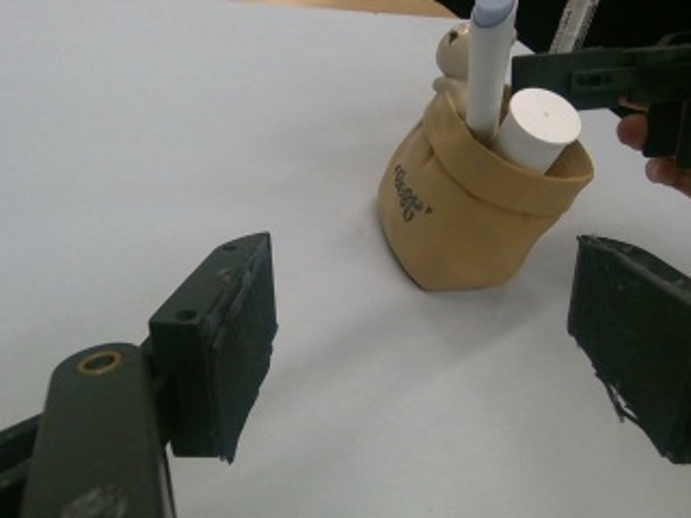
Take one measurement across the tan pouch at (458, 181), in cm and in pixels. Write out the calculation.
True span ≈ 7.6 cm
Edge pixels: (404, 138), (534, 242)
Span in the image = sqrt((534 - 404)^2 + (242 - 138)^2) = 166 px
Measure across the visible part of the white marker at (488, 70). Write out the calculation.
True span ≈ 1.2 cm
Edge pixels: (470, 70), (507, 72)
Span in the image = sqrt((507 - 470)^2 + (72 - 70)^2) = 37 px
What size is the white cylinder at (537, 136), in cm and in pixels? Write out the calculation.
True span ≈ 2.8 cm
Edge pixels: (526, 167), (553, 94)
Span in the image = sqrt((553 - 526)^2 + (167 - 94)^2) = 78 px
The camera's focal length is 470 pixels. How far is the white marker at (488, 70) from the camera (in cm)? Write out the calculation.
Distance = focal length * true span / span in the image = 470 * 1.2 / 37 = 15.2 cm
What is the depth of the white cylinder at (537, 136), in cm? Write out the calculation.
Distance = focal length * true span / span in the image = 470 * 2.8 / 78 = 16.9 cm
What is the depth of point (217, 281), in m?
0.08
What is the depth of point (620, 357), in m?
0.09
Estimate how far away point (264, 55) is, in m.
0.33
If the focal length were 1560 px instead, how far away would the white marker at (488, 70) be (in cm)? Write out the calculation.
Distance = focal length * true span / span in the image = 1560 * 1.2 / 37 = 50.6 cm
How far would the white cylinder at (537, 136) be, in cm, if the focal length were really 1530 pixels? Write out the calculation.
Distance = focal length * true span / span in the image = 1530 * 2.8 / 78 = 54.9 cm
